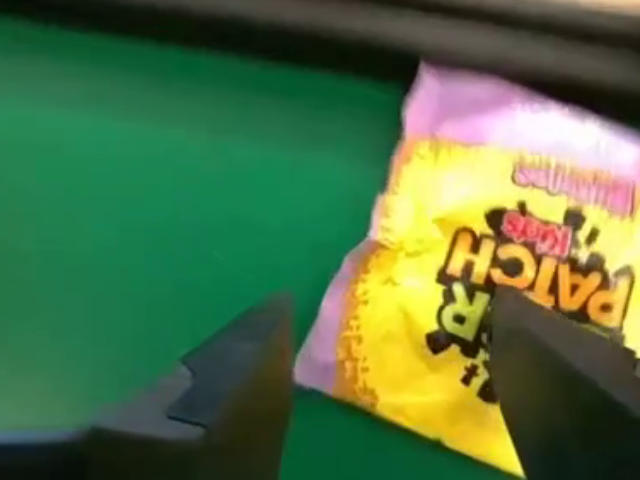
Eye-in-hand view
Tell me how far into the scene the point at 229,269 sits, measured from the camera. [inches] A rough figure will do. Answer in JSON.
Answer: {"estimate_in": 5}
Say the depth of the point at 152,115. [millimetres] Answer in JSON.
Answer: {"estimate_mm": 133}
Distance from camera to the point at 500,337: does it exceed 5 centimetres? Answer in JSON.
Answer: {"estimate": true}
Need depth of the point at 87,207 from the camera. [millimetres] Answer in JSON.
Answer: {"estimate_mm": 128}
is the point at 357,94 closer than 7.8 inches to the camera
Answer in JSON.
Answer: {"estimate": true}
